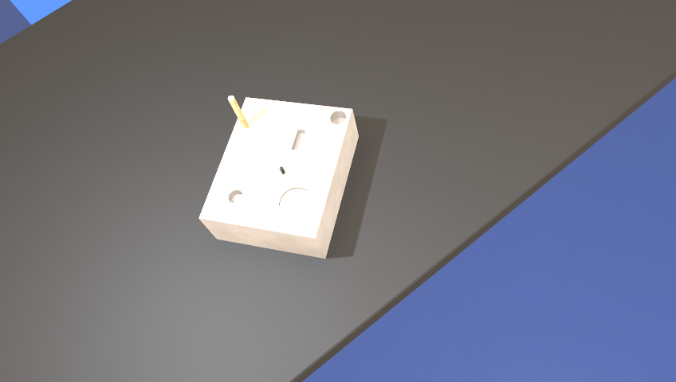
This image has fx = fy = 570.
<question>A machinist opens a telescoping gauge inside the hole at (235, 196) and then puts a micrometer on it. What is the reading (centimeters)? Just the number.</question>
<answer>1.9</answer>
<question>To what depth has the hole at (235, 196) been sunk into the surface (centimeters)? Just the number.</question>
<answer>1.1</answer>
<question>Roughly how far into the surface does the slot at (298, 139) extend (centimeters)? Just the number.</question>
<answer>0.9</answer>
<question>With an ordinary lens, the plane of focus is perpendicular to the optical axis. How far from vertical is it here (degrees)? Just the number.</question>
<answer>60</answer>
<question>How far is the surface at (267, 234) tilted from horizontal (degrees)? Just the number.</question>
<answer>90</answer>
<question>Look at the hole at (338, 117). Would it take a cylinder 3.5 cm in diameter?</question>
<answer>no</answer>
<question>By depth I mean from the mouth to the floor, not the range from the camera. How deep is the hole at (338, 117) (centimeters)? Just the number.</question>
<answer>1.5</answer>
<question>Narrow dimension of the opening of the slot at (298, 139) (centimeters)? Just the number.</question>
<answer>1.1</answer>
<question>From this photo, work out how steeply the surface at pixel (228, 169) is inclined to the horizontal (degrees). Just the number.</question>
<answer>0</answer>
